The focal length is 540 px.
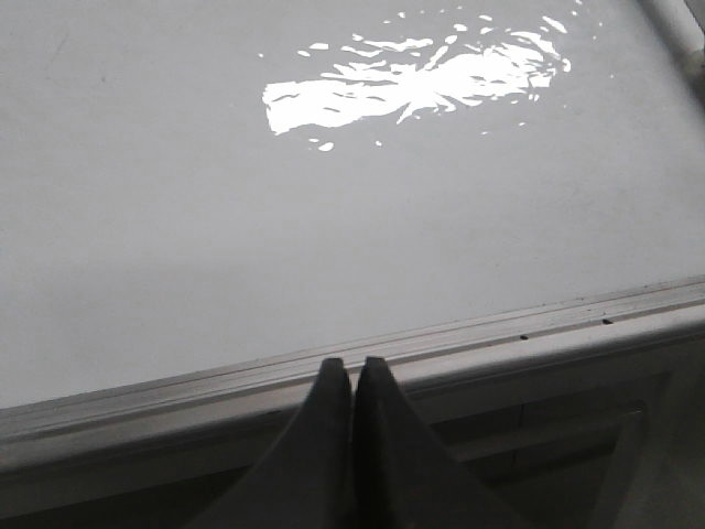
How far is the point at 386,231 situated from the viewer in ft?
0.655

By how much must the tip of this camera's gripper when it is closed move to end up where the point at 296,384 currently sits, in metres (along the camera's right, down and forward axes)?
(-0.018, 0.013, 0.063)

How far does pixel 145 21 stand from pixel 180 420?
144 millimetres

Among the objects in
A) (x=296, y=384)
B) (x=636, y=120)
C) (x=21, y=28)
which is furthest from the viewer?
(x=636, y=120)

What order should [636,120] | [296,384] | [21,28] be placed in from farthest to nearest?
[636,120] → [21,28] → [296,384]

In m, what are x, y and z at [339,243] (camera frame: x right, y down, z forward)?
(-0.005, 0.000, 0.197)

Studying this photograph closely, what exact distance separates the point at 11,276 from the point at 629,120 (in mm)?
236

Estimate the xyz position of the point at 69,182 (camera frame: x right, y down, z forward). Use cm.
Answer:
(-9.8, -2.1, 19.0)

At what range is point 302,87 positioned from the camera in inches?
8.18

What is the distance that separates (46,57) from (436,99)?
0.145 meters

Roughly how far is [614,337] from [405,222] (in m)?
0.085

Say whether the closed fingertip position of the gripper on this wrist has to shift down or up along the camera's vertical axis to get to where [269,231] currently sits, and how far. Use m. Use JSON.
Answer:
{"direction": "up", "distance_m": 0.037}

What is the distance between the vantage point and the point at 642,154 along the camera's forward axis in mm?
219

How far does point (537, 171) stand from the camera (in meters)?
0.212

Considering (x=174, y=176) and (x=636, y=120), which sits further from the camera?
(x=636, y=120)

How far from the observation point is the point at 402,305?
194mm

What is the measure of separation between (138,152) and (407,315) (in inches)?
4.42

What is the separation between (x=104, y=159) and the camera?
19.3 cm

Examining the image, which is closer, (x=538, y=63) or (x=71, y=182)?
(x=71, y=182)

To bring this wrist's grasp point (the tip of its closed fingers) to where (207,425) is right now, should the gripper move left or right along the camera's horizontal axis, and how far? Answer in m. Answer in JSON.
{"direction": "left", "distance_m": 0.044}

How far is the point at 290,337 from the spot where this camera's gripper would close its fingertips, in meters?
0.074

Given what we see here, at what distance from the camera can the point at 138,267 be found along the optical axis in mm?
186

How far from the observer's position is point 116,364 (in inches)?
7.04

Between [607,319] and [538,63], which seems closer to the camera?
[607,319]

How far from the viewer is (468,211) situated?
8.08 inches

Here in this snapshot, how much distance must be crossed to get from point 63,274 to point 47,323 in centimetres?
1.6

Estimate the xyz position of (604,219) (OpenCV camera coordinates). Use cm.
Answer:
(9.7, -0.9, 21.1)
